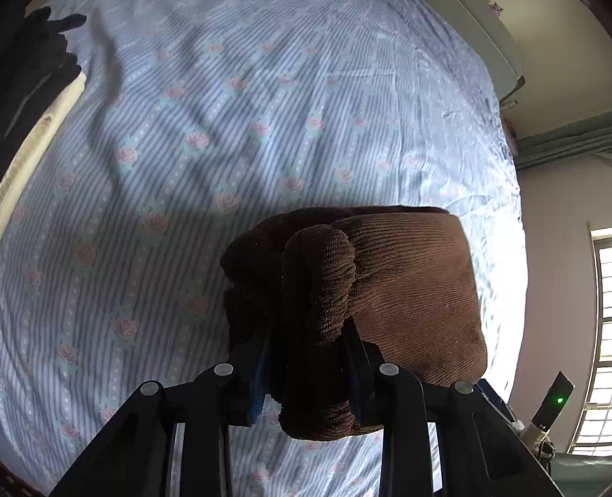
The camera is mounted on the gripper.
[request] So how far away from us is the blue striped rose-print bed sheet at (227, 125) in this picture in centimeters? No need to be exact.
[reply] 21
